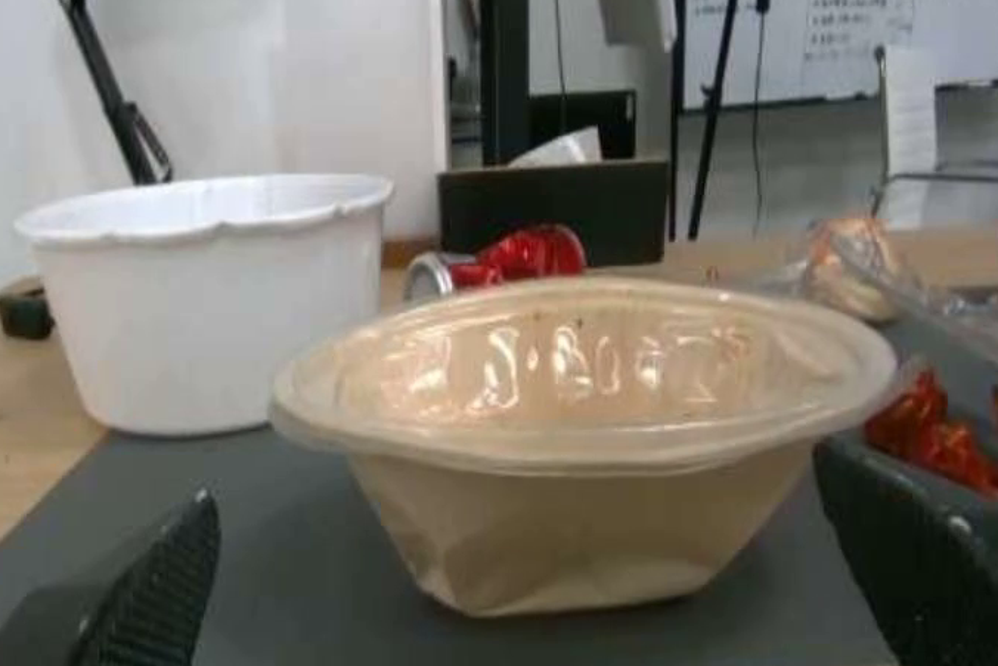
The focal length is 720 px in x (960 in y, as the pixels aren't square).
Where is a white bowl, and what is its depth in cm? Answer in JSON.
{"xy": [208, 293], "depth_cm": 37.2}
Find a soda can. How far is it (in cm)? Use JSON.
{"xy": [496, 259], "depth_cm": 53.0}
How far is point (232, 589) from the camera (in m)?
0.283
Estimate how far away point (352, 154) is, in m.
0.761
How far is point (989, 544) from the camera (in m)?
0.083
